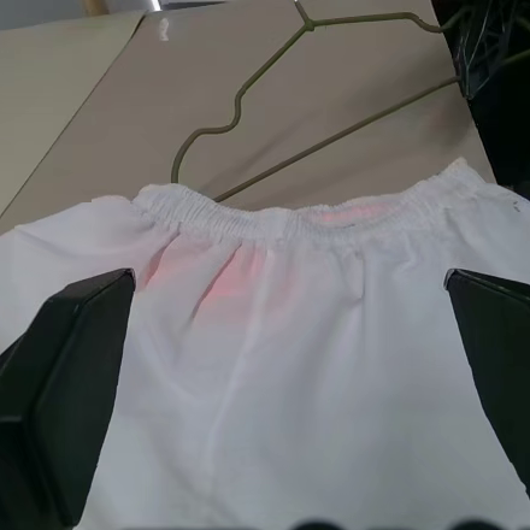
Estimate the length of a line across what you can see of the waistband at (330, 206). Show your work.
Real size ≈ 19.3 cm
Edges: (162, 221), (472, 195)
Size in pixels = sqrt((472 - 162)^2 + (221 - 195)^2) = 311 px
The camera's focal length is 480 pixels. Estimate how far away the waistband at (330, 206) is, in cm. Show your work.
Depth = focal length * real size / size in pixels = 480 * 19.3 / 311 = 29.8 cm
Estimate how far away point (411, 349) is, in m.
0.234
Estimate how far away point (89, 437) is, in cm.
7.7
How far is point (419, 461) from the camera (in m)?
0.200
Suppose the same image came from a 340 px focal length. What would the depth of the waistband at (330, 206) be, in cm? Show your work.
Depth = focal length * real size / size in pixels = 340 * 19.3 / 311 = 21.1 cm
